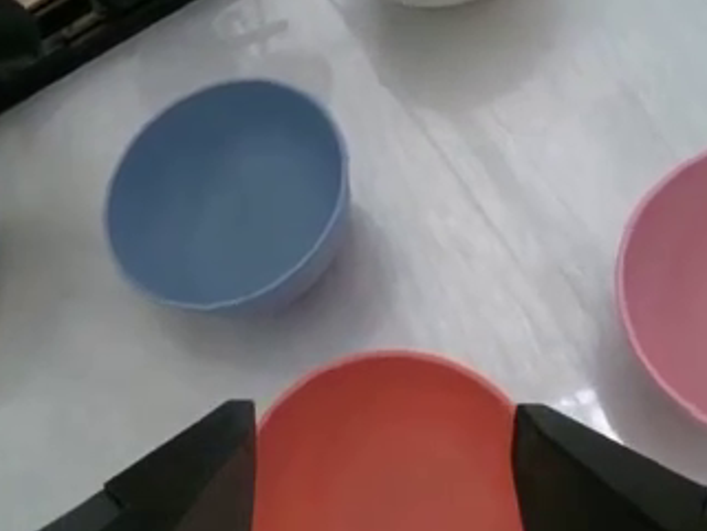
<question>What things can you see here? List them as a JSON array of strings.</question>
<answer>["blue bowl", "orange-red bowl", "pink bowl, partly in view", "edge of a white object at the top", "dark object in the top left corner", "two dark gripper jaws", "pale tabletop"]</answer>
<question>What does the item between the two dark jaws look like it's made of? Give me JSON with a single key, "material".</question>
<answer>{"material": "probably plastic"}</answer>
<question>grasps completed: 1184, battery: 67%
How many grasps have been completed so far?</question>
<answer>So far, 1184 grasps have been completed.</answer>
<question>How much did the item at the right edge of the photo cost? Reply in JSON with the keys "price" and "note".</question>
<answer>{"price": null, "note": "The photo doesn't show what it cost, so I can't tell."}</answer>
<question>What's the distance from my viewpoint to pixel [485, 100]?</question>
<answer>49.0 cm.</answer>
